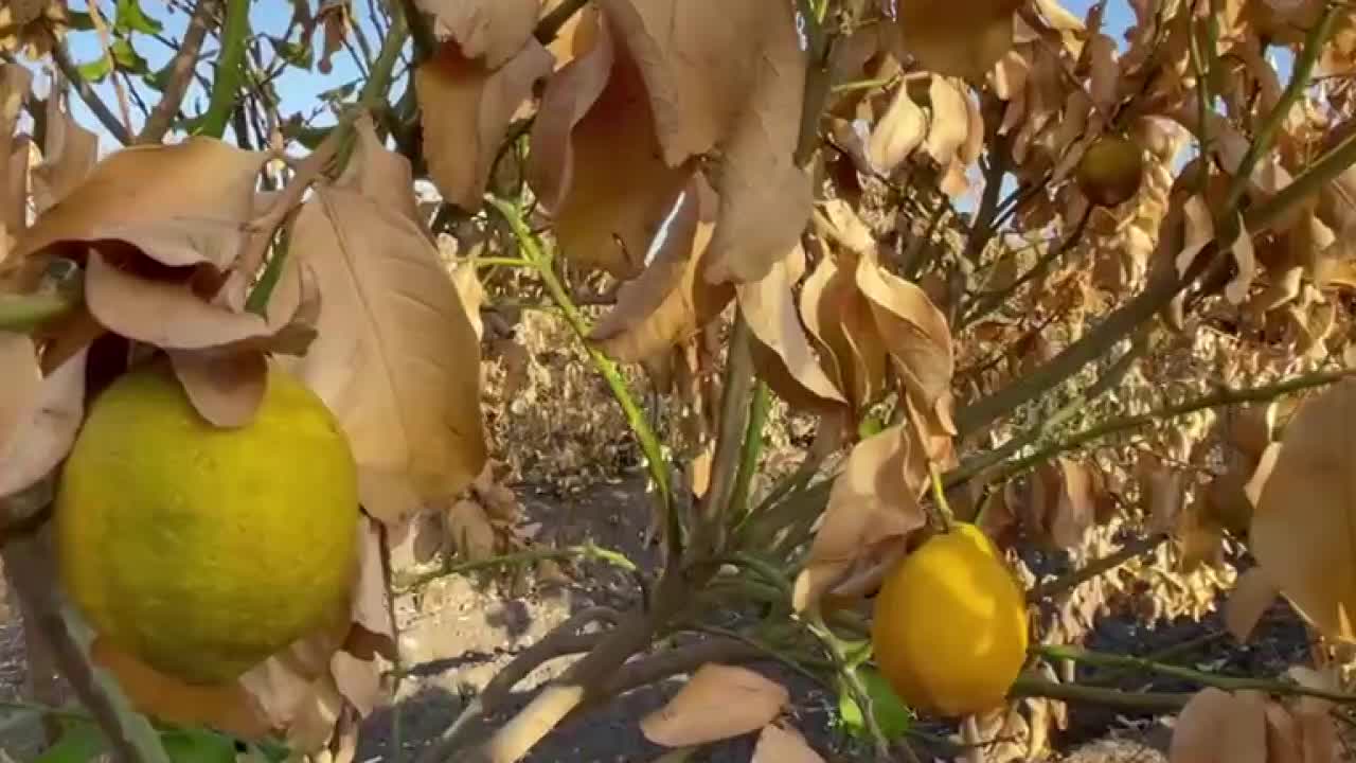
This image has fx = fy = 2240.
Input: Give me the range from the camera to the green stem seen at column 594, row 352.
Output: 82.9cm
Input: what is distance of the dried brown leaf seen at column 391, row 352 to the camera
Output: 48.0cm
Input: how much further is the tree branch seen at column 88, row 94 than the spot at pixel column 287, row 440 from the cam
Output: 62.9cm
Input: Can you measure the green stem seen at column 594, row 352 to the green leaf seen at column 879, row 704?
Output: 16.5cm
Input: How much distance separates the camera from the yellow lemon seen at column 207, row 526?
Output: 45.1cm
Input: Please tell me whether the green leaf seen at column 879, row 704 or the spot at pixel column 1290, row 553 is farther from the camera.
Output: the green leaf seen at column 879, row 704
Input: Judging from the image, how far is the dried brown leaf seen at column 391, row 352 from the tree branch seen at column 88, row 94?
Output: 65.8cm
